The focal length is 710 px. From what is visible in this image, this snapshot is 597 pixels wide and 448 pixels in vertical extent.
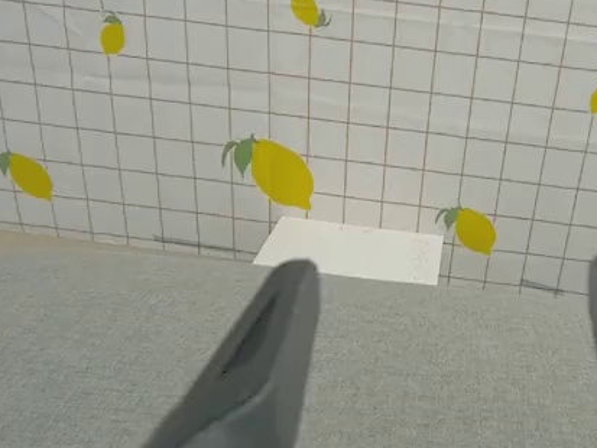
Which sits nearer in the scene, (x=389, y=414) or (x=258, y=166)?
(x=389, y=414)

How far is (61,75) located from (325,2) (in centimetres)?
35.4

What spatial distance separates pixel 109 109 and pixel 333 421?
73.9 cm

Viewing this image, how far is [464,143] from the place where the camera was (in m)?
0.871

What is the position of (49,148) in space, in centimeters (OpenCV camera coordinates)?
(-32.3, -10.1, 100.7)

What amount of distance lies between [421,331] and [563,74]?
0.552 m

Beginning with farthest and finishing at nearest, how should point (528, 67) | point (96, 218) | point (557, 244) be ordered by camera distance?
point (96, 218) → point (557, 244) → point (528, 67)

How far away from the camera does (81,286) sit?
16.87 inches

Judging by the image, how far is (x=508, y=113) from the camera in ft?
2.760

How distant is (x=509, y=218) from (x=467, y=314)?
55.0cm

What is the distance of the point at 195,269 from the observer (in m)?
0.449

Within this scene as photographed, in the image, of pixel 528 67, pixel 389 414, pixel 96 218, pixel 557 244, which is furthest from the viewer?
pixel 96 218

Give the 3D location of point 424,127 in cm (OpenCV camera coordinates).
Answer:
(15.5, -12.1, 87.5)

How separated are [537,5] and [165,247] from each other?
59.1 centimetres

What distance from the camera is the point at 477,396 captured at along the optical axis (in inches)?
12.45

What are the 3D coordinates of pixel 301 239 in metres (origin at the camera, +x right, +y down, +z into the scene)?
(0.004, 0.018, 0.928)

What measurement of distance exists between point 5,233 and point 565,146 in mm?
781

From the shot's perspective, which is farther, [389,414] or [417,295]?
[417,295]

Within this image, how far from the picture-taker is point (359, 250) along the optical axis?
35.44 inches

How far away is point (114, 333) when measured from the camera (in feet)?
1.240

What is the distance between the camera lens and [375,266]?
0.857 m

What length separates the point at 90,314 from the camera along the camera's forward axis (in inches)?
15.58

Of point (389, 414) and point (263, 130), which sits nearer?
point (389, 414)
